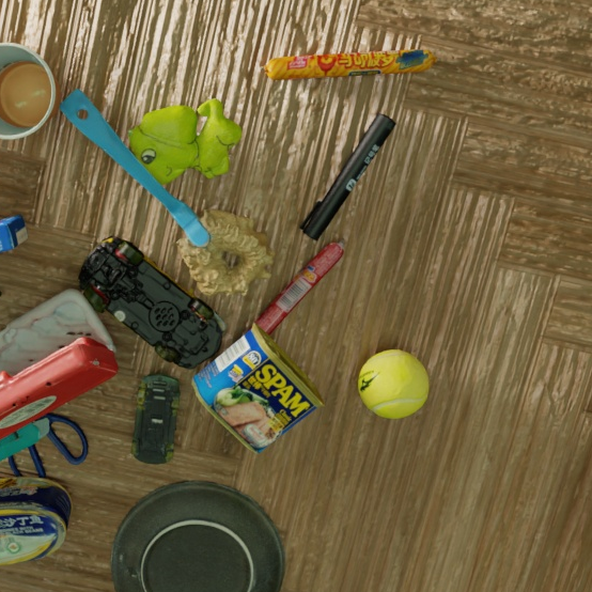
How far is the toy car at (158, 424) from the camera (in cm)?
96.0
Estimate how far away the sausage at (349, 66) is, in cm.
90.0
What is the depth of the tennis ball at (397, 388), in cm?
93.0
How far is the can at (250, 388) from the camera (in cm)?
93.1
